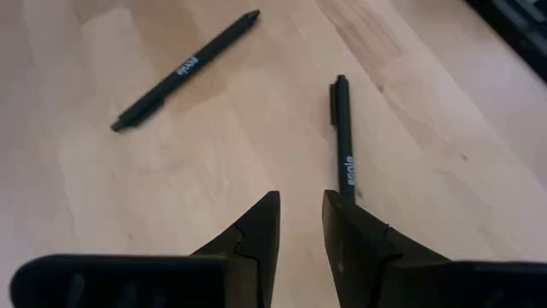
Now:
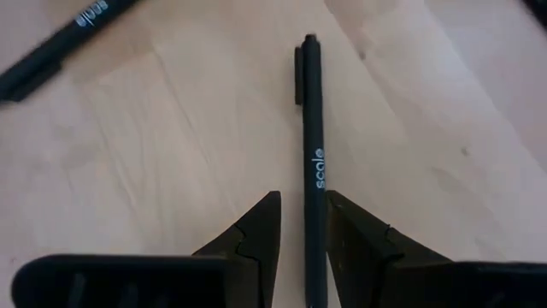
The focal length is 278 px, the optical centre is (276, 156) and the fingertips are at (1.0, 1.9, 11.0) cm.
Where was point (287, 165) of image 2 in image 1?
[326, 171]
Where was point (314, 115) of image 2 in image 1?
[344, 130]
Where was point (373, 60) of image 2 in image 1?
[390, 92]
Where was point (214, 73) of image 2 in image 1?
[270, 105]
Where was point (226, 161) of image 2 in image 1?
[280, 168]
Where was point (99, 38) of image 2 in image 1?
[190, 83]
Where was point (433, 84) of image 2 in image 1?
[439, 108]
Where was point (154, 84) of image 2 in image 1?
[227, 113]
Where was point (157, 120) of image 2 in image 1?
[229, 138]
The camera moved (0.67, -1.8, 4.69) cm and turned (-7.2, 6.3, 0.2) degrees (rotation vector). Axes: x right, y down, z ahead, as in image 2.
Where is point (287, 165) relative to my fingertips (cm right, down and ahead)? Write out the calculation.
Match in image 1: (326, 171)
Lens distortion: small
Corrected for the turn = (326, 171) rotated by (7.2, -6.3, -0.2) degrees = (295, 136)
Parallax in y = 136 − 165 = -29 px
Pixels from centre = 136 − 156 = -20 px
Depth = (focal length × move down − pixels from centre × move ahead) ÷ parallax = (278 × (-1.8) − (-20) × 4.69) ÷ (-29) = (-500.4 − (-93.8)) ÷ (-29) = -406.6 ÷ (-29) = 14.0 cm
Right of the camera = (x − centre x) × depth ÷ focal length = (287 − 276) × 14.0 ÷ 278 = 0.6 cm
Down from the camera = (y − centre y) × depth ÷ focal length = (165 − 156) × 14.0 ÷ 278 = 0.5 cm
Offset = (right, down, depth) − fingertips = (0.6, 0.5, 14.0) − (1.0, 1.9, 11.0) = (-0.4, -1.4, 3.0) cm
Between the fingers? no
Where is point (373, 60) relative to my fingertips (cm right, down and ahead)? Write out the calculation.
Match in image 1: (390, 92)
Lens distortion: small
Corrected for the turn = (390, 92) rotated by (7.2, -6.3, -0.2) degrees = (359, 57)
Parallax in x = 359 − 373 = -14 px
Pixels from centre = 359 − 276 = 83 px
Depth = (focal length × move right − pixels from centre × move ahead) ÷ parallax = (278 × 0.67 − 83 × 4.69) ÷ (-14) = (186.26 − 389.27) ÷ (-14) = -203.01 ÷ (-14) = 14.5 cm
Right of the camera = (x − centre x) × depth ÷ focal length = (373 − 276) × 14.5 ÷ 278 = 5.1 cm
Down from the camera = (y − centre y) × depth ÷ focal length = (60 − 156) × 14.5 ÷ 278 = -5.0 cm
Offset = (right, down, depth) − fingertips = (5.1, -5.0, 14.5) − (1.0, 1.9, 11.0) = (4.1, -6.9, 3.5) cm
Between the fingers? no
